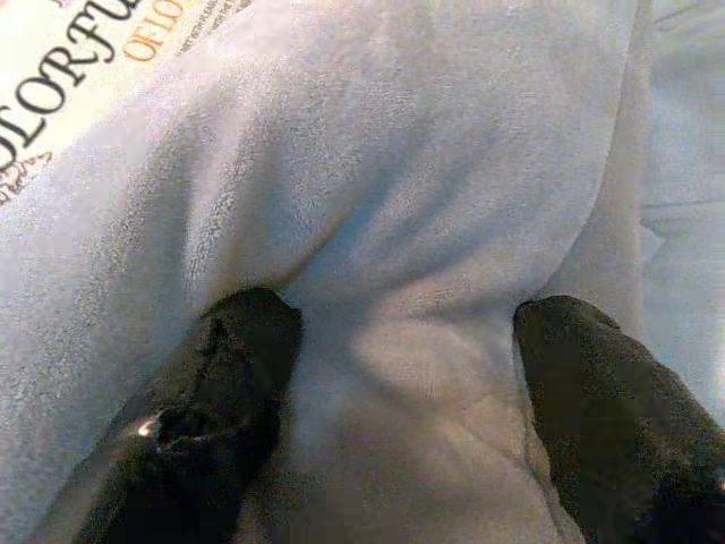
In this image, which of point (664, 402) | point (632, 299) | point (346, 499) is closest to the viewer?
point (664, 402)

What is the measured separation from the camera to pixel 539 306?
0.099 metres

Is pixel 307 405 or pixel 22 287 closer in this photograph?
pixel 22 287

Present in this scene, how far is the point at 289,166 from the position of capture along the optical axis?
81 millimetres

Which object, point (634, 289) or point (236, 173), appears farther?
point (634, 289)

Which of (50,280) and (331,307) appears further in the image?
(331,307)

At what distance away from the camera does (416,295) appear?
9.9cm

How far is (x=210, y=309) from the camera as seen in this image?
81 mm

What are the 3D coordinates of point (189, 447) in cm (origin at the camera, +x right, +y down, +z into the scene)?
(-2.3, 2.3, 6.0)

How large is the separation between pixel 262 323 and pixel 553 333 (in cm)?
5.7

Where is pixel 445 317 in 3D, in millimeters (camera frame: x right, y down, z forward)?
(18, 11, 100)

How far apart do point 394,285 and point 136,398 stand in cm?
5.4

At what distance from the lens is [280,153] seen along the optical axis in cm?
7.9

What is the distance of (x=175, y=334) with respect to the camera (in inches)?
3.14

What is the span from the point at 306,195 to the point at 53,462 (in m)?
0.057

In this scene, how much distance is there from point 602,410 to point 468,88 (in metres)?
0.064

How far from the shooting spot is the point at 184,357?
6.7 cm

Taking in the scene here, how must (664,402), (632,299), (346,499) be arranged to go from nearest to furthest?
(664,402), (346,499), (632,299)

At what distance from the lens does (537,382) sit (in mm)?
96

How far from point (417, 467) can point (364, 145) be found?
0.200 ft

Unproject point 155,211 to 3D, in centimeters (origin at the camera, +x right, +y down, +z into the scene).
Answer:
(-3.4, -0.9, 7.5)

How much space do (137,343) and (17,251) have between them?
23 millimetres

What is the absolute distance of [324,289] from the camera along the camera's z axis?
0.318 ft
